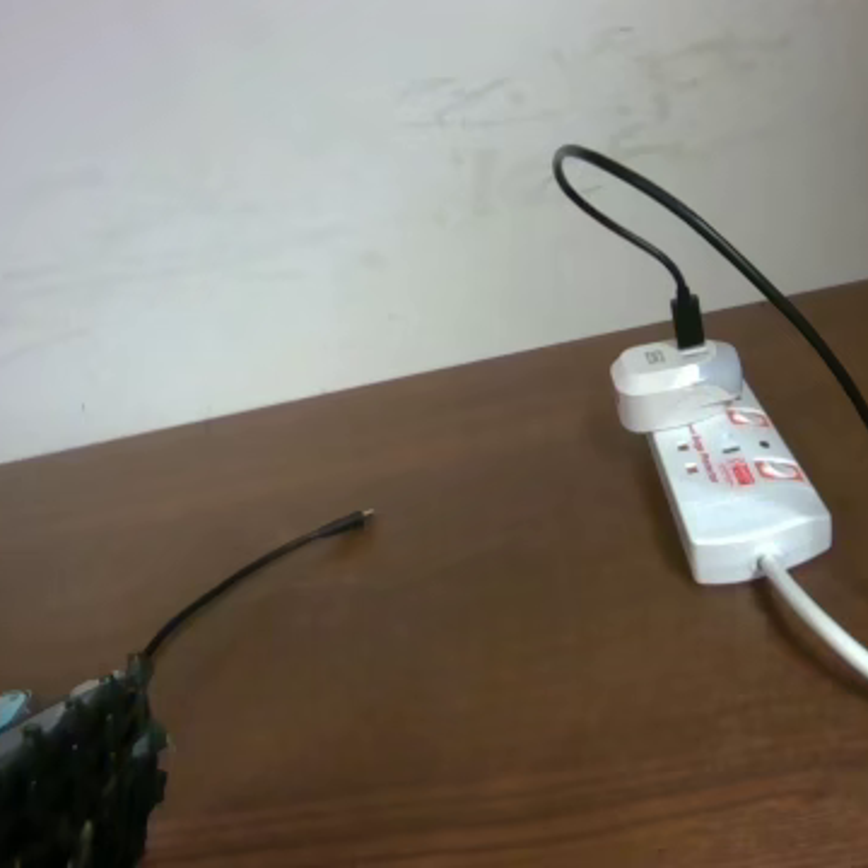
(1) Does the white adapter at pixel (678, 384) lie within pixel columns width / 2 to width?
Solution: Yes
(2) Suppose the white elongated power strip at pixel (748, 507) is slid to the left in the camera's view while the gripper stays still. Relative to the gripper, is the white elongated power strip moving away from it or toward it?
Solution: Toward it
